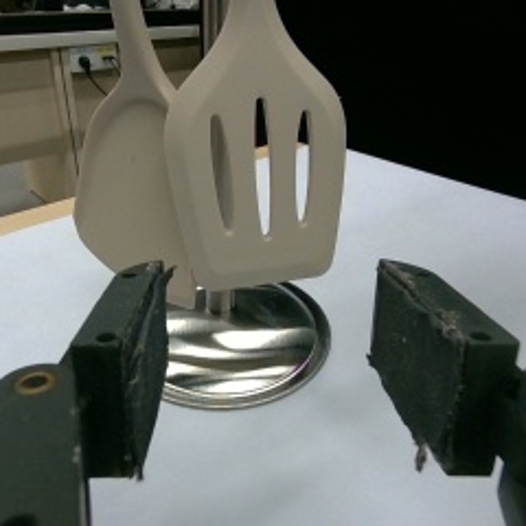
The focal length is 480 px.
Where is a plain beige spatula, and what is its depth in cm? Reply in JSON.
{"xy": [253, 71], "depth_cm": 17.8}
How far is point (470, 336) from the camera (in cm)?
7.4
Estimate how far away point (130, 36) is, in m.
0.200
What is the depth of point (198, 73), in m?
0.180
